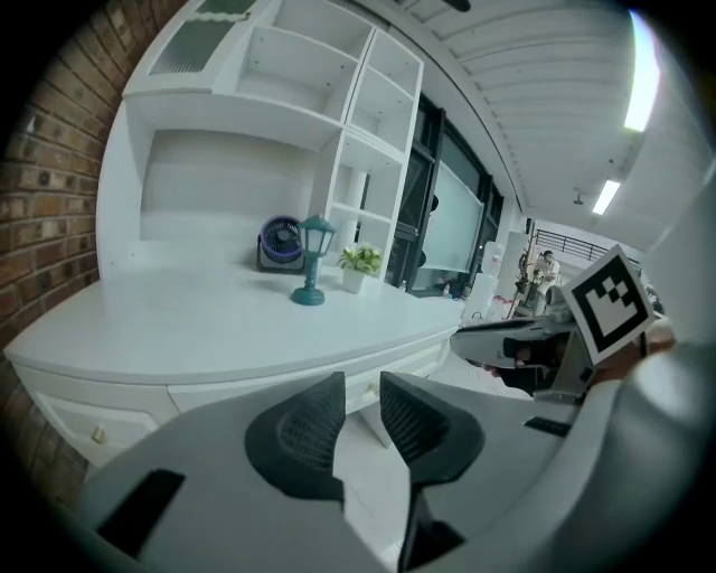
Tell me if the small fan at (281, 245) is nearer to the camera than 40 cm. Yes or no? -> no
What is the depth separation between pixel (383, 271) and pixel (418, 236), the farther of the two? -> 93.8 cm
Compared with pixel (422, 172), is pixel (330, 237) farther from the camera? Yes or no? -> no
From pixel (330, 237), how far is the small fan at (281, 245)? -> 26.7 cm
What's the camera depth reading for pixel (469, 187)? -> 210.8 cm
How far off is pixel (422, 172) from pixel (448, 242)? -> 98.2 cm
pixel (448, 242) vs pixel (204, 311), which is further away -> pixel (448, 242)
Estimate how far pixel (469, 187) lies from pixel (204, 311) in the physical scene. -> 312.3 cm
